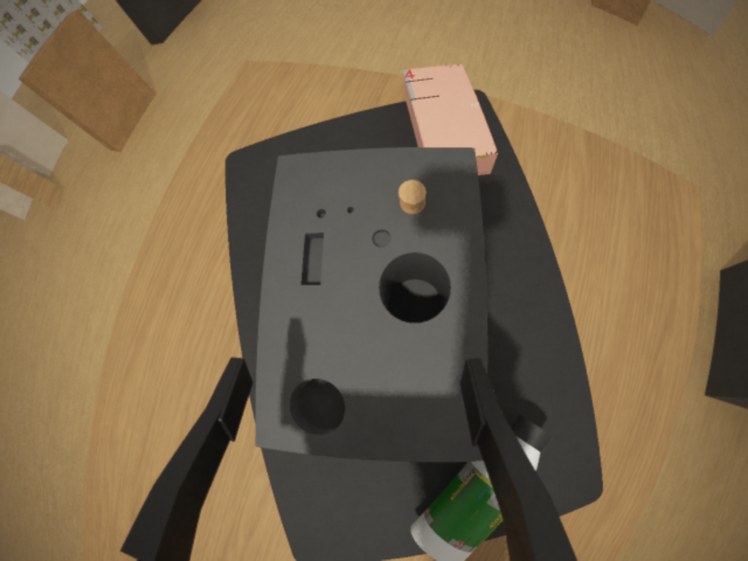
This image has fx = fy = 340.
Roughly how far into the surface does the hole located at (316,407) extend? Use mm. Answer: 17
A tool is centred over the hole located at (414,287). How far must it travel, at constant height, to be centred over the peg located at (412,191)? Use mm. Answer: 50
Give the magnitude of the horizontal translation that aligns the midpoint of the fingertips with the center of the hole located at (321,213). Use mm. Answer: 93
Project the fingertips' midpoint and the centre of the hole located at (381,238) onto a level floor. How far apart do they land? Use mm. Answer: 72
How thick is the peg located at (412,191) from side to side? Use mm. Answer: 15
